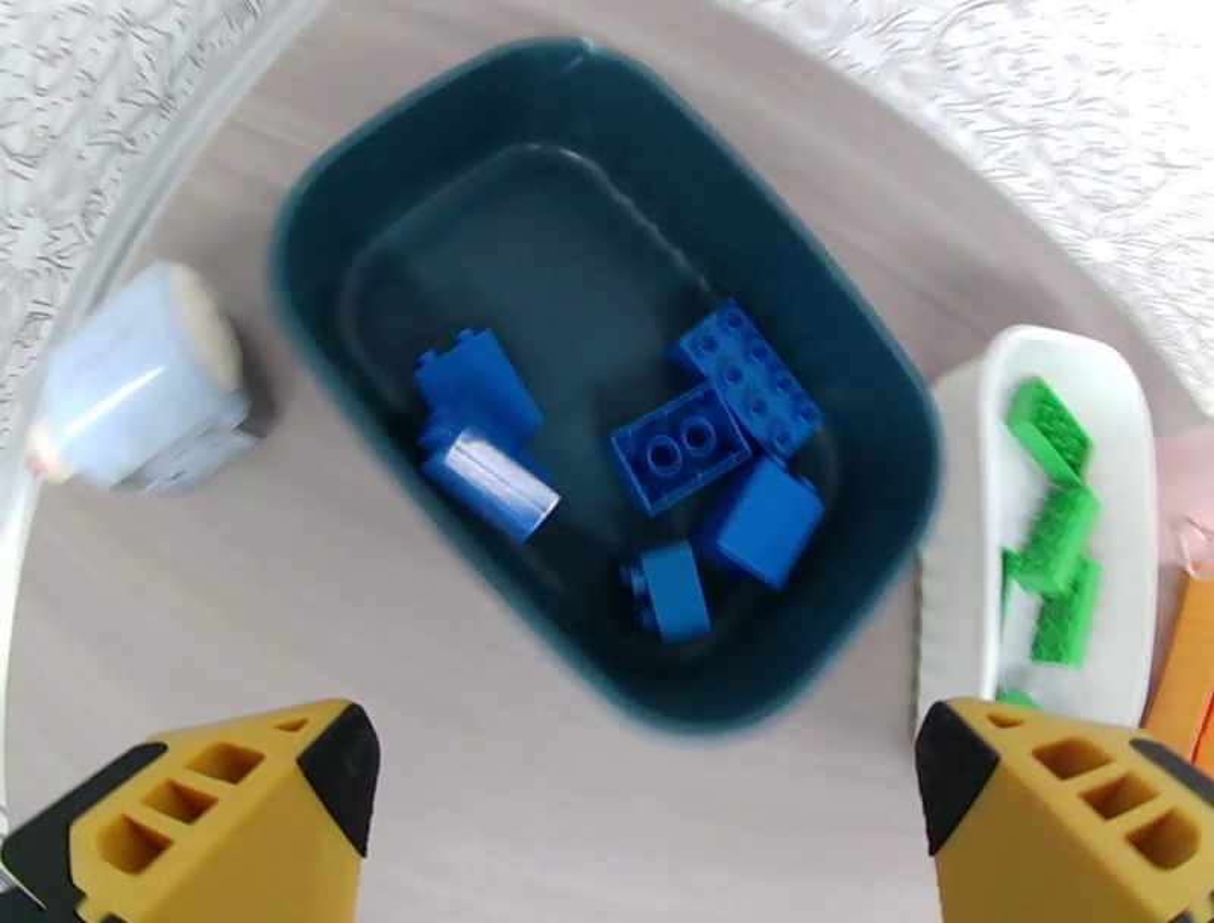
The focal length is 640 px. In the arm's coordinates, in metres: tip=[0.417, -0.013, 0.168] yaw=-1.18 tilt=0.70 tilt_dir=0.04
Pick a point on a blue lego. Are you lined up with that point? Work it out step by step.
Blue lego: pixel (723, 351)
Where the gripper would land if lowered straight down: (513, 639)
Error right in the image ≈ 0.077 m
Error up in the image ≈ 0.114 m
Image right, in the arm's axes = (cos(yaw), sin(yaw)) = (cos(-1.18), sin(-1.18)) = (0.381, -0.925)
Image up, in the arm's axes = (-sin(yaw), cos(yaw)) = (0.925, 0.381)
Move = error right × image right + error up × image up = 0.077 × (0.381, -0.925) + 0.114 × (0.925, 0.381) = (0.135, -0.028) m
New position = tip + move = (0.417, -0.013) + (0.135, -0.028) = (0.552, -0.041) m
Length of the move = √(0.135² + (-0.028)²) = 0.138 m
Lined up (within 0.02 m)? 0.138 ≥ 0.02, so no
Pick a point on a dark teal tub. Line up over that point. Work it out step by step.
Dark teal tub: pixel (545, 199)
Where the gripper would land if lowered straight down: (513, 639)
Error right in the image ≈ 0.005 m
Error up in the image ≈ 0.183 m
Image right, in the arm's axes = (cos(yaw), sin(yaw)) = (cos(-1.18), sin(-1.18)) = (0.381, -0.925)
Image up, in the arm's axes = (-sin(yaw), cos(yaw)) = (0.925, 0.381)
Move = error right × image right + error up × image up = 0.005 × (0.381, -0.925) + 0.183 × (0.925, 0.381) = (0.171, 0.065) m
New position = tip + move = (0.417, -0.013) + (0.171, 0.065) = (0.588, 0.052) m
Length of the move = √(0.171² + 0.065²) = 0.183 m
Lined up before the move (within 0.02 m)? 0.183 ≥ 0.02, so no
